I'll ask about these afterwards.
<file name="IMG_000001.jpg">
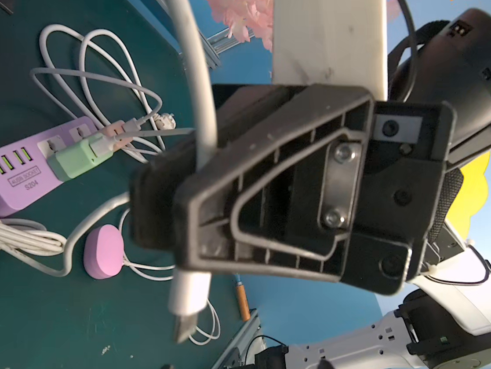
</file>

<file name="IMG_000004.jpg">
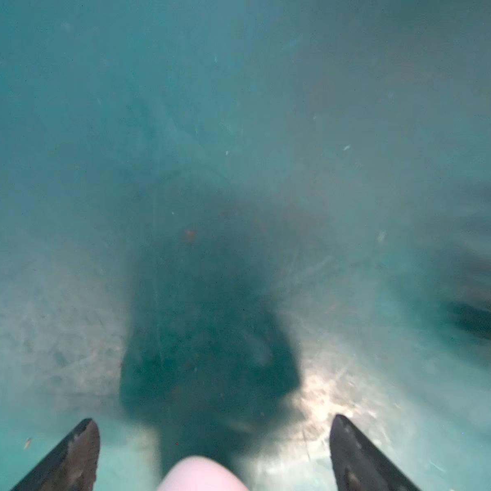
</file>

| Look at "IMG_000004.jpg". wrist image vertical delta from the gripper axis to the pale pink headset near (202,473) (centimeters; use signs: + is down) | +3.1 |
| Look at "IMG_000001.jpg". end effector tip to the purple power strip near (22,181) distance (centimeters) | 26.0 |
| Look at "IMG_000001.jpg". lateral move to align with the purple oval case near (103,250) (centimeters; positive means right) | -16.0 |
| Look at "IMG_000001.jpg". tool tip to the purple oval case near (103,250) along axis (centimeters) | 20.9 |
